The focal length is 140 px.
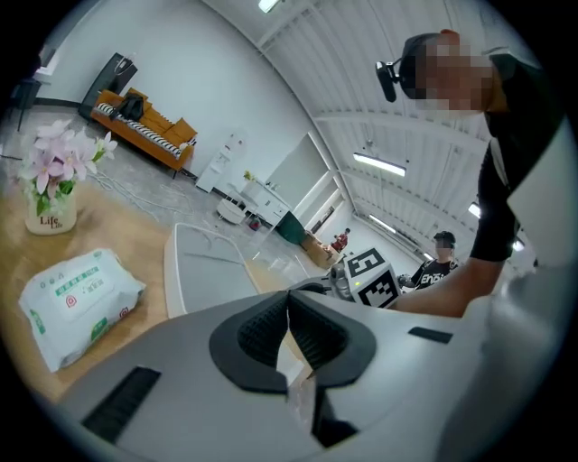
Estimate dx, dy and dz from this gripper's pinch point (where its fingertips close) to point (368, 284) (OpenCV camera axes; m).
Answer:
(0.095, 0.022, 0.042)

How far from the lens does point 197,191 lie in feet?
6.940

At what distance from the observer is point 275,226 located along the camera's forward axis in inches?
149.94

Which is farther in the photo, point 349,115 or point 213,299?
point 349,115

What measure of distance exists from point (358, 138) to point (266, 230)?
3223mm

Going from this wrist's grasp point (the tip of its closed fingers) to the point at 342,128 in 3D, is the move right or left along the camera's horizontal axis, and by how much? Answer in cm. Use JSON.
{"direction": "right", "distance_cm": 132.4}

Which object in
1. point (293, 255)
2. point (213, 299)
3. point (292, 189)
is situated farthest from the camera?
point (292, 189)

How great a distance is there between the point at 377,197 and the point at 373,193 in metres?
0.197

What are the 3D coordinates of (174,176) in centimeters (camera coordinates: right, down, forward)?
(-181.9, -79.9, 174.0)

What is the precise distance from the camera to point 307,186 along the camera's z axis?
4349 mm

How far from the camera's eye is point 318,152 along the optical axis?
12.536 ft

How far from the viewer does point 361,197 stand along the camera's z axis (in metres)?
5.317

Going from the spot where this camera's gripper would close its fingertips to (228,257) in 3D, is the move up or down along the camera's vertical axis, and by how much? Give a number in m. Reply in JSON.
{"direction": "down", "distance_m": 0.042}

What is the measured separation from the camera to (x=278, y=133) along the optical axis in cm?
288.2

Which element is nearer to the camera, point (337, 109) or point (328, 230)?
point (337, 109)

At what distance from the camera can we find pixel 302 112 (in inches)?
111.27

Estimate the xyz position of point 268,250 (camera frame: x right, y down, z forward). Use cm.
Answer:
(-35.4, 45.0, 245.9)

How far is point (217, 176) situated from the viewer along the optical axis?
7.848 ft

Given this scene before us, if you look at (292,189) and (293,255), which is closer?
(293,255)

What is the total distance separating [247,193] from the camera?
3109 millimetres

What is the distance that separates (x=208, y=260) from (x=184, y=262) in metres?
0.065

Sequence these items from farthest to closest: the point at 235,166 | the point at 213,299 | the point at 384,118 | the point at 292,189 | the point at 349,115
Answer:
the point at 292,189 > the point at 235,166 > the point at 349,115 > the point at 384,118 > the point at 213,299

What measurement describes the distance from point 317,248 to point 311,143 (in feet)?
10.871

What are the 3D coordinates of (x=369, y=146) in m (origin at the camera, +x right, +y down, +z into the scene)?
(1.631, -1.586, 2.240)

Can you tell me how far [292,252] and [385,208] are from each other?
3.992 m

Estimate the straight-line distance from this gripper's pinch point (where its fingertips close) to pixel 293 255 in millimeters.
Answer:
3321

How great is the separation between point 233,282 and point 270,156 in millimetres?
3359
